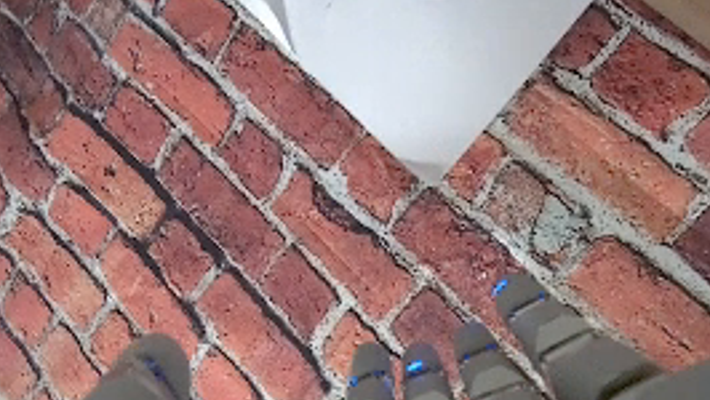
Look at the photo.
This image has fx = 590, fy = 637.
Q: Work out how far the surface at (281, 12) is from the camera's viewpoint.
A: 8.6 inches.
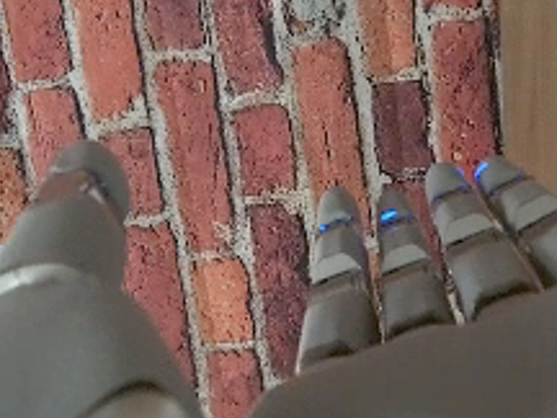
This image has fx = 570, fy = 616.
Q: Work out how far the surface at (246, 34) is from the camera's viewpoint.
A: 22.5 inches.
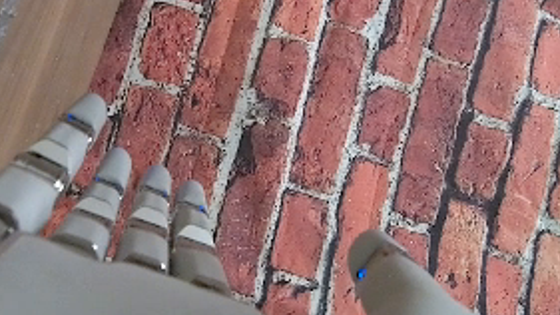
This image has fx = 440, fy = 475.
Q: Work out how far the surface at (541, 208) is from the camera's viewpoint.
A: 25.1 inches.
